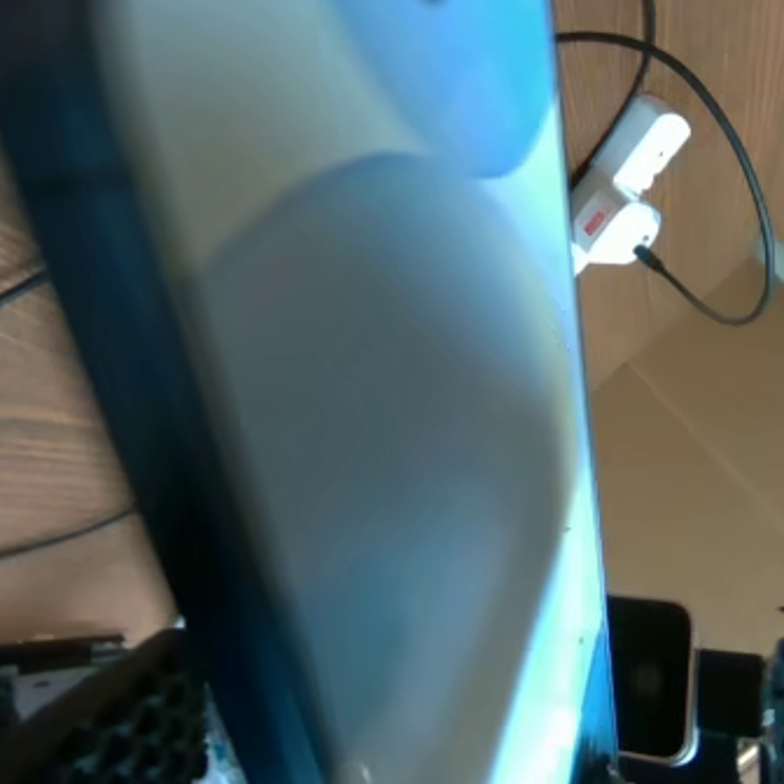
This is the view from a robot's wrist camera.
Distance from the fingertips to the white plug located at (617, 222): 0.450 metres.
